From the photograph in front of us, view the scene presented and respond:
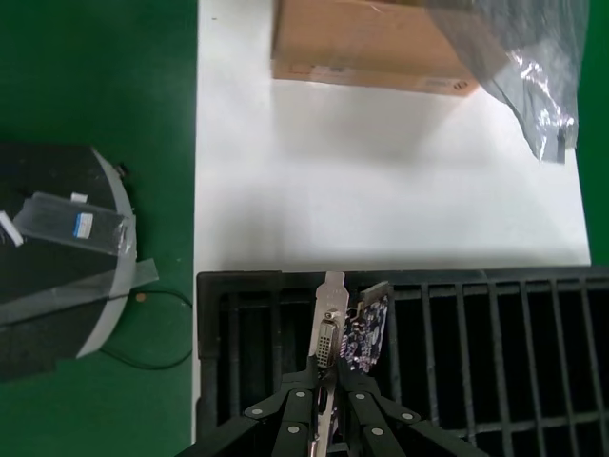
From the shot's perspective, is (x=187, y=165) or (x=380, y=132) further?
(x=187, y=165)

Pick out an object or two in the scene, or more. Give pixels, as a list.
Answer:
- graphics card (366, 328)

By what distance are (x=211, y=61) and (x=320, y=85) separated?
0.154m

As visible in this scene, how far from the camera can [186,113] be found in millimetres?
1233

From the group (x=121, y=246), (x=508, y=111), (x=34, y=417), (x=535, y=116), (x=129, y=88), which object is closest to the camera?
(x=535, y=116)

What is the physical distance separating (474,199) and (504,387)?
10.99 inches

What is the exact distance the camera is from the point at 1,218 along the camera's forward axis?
2.767ft

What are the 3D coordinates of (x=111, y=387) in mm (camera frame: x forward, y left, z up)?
(1070, 565, -453)

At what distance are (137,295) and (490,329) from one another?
3.346 feet

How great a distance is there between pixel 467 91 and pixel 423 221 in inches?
8.36

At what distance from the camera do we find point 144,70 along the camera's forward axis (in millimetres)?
1230

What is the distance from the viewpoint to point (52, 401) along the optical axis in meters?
1.039

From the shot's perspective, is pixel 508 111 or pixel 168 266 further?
pixel 168 266

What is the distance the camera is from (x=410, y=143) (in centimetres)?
54.8

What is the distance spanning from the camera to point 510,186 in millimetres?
568

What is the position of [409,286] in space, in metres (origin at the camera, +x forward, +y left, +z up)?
(0.370, -0.102, -0.055)

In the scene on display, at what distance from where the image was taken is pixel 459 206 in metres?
0.548

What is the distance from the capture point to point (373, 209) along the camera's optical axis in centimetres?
52.2
